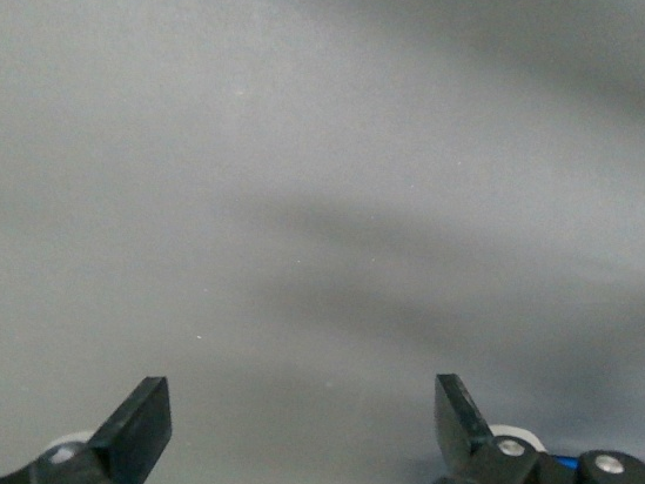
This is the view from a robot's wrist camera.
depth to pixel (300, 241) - 489 mm
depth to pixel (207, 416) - 543 mm
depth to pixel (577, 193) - 486 mm
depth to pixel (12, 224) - 472 mm
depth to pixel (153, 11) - 422 mm
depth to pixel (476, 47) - 442 mm
